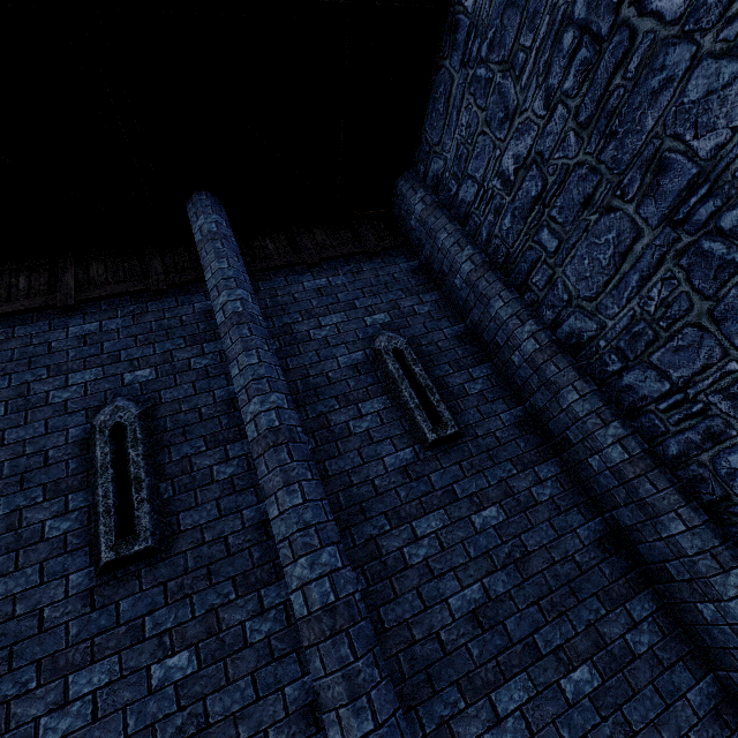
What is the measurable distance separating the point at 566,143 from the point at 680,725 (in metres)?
5.50

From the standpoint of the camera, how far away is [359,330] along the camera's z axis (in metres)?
5.29

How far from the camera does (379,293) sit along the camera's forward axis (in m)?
5.77

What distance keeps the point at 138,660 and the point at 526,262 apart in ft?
18.5

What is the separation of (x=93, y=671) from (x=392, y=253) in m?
6.17

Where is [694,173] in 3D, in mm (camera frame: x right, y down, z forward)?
(2569, -1541, 2910)

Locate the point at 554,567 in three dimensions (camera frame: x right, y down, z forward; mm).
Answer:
(1909, 2052, 3807)

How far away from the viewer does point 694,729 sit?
10.5ft

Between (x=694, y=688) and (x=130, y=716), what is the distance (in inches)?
190

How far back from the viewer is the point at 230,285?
4.35m

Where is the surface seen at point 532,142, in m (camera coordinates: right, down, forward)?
(1.84, -2.56, 4.16)

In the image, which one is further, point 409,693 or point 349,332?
point 349,332

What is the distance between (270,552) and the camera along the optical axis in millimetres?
3564

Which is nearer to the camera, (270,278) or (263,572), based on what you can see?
(263,572)

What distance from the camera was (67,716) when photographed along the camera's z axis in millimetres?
2781

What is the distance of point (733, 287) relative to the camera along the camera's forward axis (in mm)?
2873

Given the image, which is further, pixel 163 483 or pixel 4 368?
pixel 4 368

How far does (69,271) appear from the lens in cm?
507

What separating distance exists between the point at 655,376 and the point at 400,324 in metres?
3.07

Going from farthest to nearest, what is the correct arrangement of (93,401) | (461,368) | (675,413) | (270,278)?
(270,278), (461,368), (93,401), (675,413)

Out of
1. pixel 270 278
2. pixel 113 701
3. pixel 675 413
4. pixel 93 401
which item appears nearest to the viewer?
pixel 113 701

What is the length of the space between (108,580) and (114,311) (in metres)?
3.31

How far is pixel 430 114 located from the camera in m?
5.64
